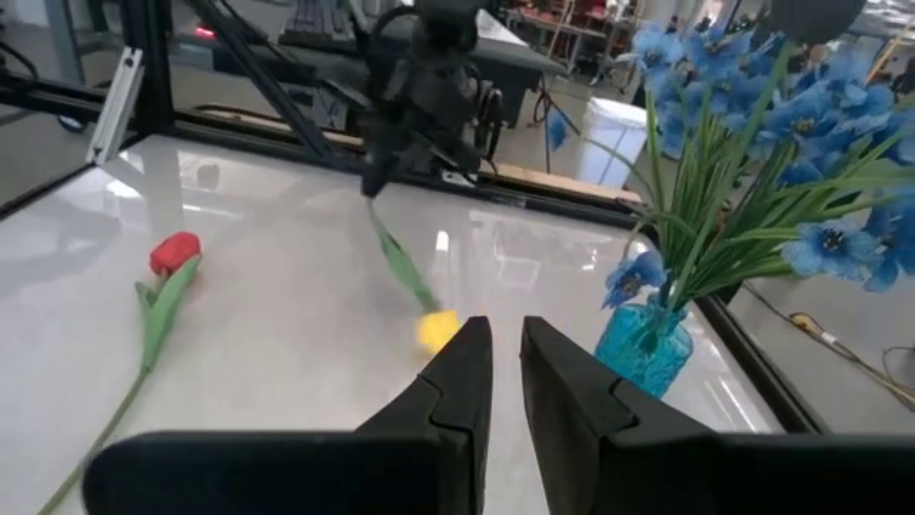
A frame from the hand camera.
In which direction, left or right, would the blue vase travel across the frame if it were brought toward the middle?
Left.
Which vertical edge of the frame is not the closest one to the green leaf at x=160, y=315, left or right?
Right.
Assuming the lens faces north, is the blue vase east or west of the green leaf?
East.
